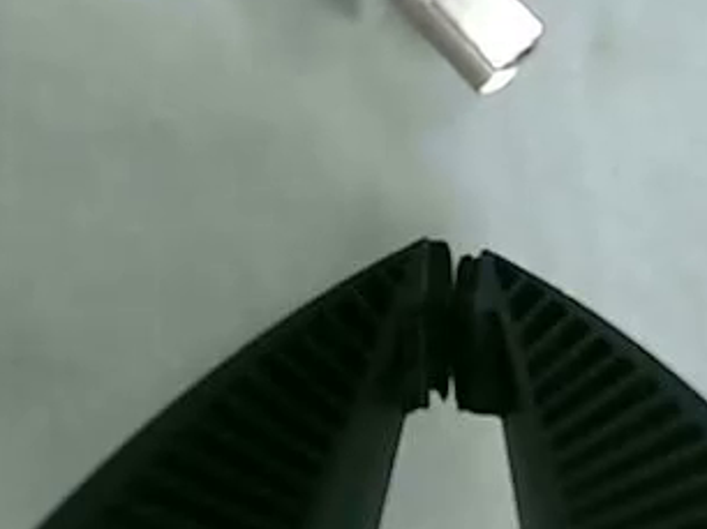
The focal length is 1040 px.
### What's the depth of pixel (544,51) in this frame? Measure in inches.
4.6

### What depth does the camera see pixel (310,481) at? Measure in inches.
3.6

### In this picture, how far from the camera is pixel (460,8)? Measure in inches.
3.9

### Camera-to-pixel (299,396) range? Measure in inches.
4.0

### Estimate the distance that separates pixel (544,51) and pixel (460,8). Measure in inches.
0.8

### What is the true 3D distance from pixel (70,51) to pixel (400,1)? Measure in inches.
1.6

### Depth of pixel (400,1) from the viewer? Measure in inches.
4.1

